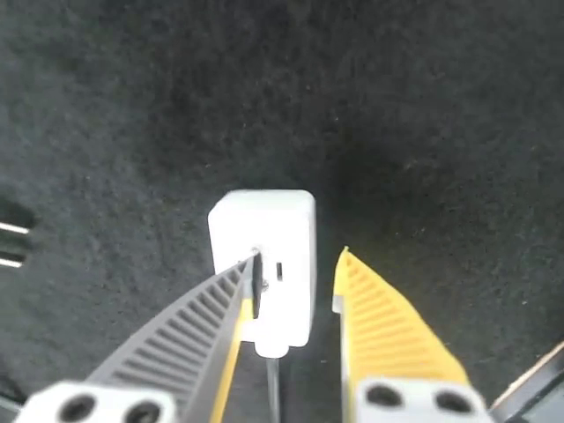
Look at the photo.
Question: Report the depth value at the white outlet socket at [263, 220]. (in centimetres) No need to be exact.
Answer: Maybe 12 cm.

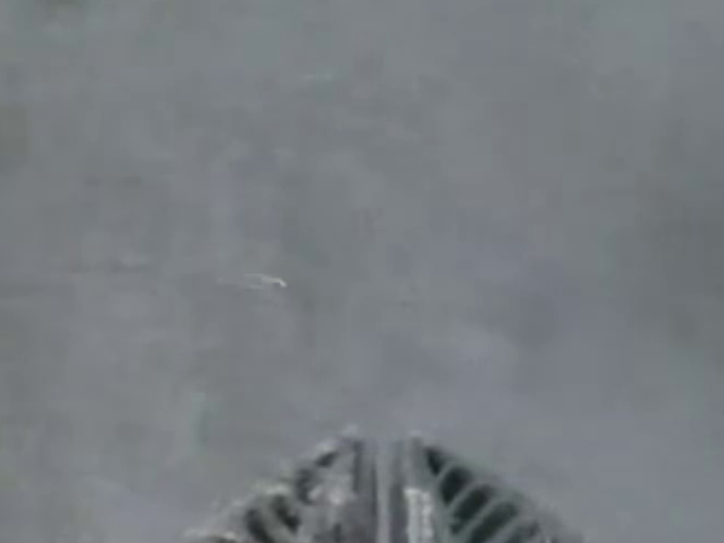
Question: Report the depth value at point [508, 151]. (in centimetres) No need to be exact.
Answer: Maybe 19 cm.

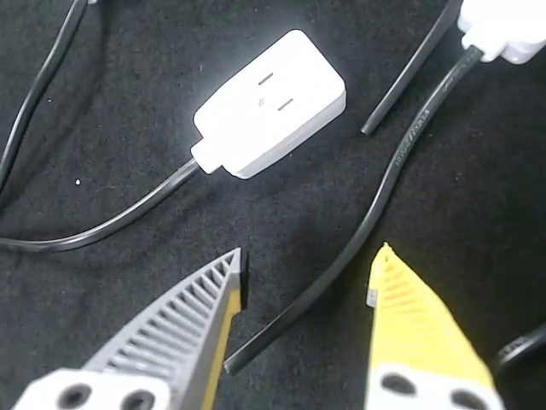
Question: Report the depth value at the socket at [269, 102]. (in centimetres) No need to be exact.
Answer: Maybe 13 cm.

